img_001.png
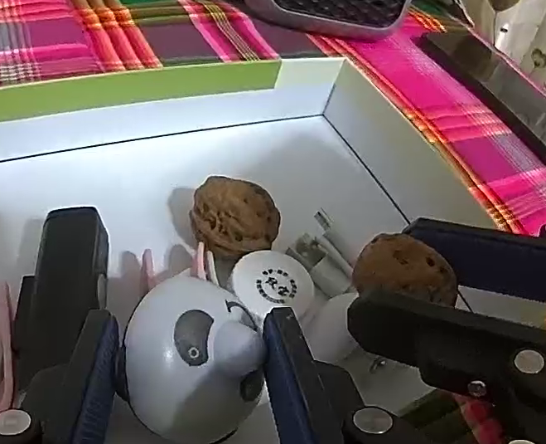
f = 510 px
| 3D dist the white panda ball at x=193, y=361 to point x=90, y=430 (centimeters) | 3.1 |
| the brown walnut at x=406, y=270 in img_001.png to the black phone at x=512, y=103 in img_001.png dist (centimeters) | 26.4 |
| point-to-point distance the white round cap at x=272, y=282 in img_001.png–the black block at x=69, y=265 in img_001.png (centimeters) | 6.1 |
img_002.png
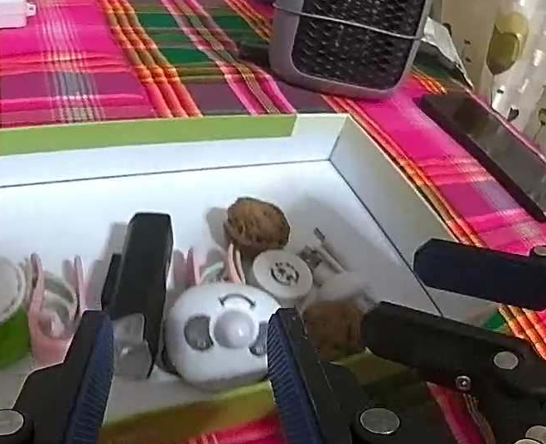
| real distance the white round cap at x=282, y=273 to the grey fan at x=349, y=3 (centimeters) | 23.0 |
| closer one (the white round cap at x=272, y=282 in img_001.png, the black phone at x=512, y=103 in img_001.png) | white round cap |
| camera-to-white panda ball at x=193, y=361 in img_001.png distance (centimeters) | 10.9 |
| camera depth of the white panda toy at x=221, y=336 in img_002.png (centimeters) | 17.5 |
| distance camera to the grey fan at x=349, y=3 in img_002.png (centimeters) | 35.0 |
